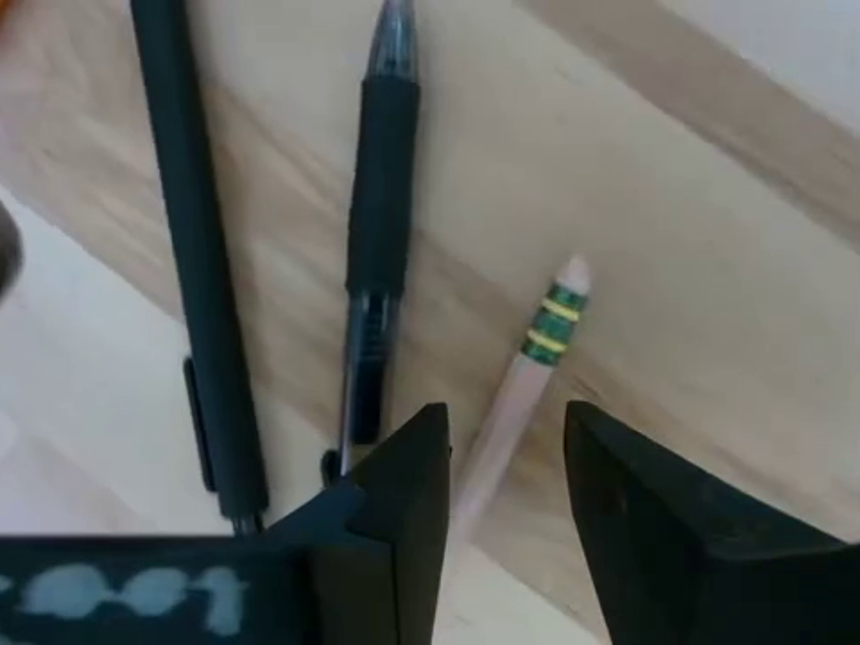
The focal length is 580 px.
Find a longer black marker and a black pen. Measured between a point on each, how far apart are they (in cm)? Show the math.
Longer black marker: pixel (201, 269), depth: about 11.5 cm
Black pen: pixel (378, 199), depth: about 10.8 cm
Gap in the image plane: about 3.8 cm
Depth gap = 11.5 - 10.8 = 0.7 cm
Straight-line distance = sqrt(gap in the image plane^2 + depth gap^2) = sqrt(3.8^2 + 0.7^2) = 3.9 cm
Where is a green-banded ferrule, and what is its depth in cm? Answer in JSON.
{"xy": [554, 323], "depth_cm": 11.0}
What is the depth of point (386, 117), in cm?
10.6
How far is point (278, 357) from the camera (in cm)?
12.0
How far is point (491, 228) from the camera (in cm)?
11.1
